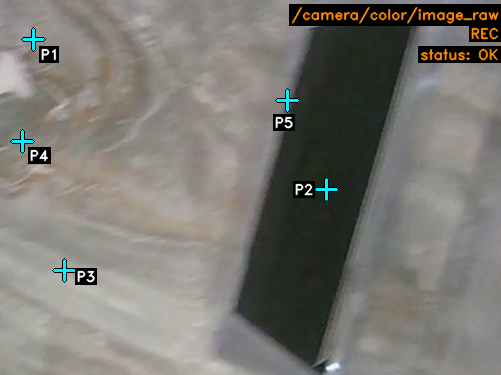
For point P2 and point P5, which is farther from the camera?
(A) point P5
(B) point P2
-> A
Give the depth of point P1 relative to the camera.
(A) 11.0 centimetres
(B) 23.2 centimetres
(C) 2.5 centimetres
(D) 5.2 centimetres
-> B
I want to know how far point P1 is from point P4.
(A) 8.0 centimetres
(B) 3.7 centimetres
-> B
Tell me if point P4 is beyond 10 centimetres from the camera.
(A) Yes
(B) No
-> A
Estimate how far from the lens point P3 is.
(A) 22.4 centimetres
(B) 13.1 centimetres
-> A
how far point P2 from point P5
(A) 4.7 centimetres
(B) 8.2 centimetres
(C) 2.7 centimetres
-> A
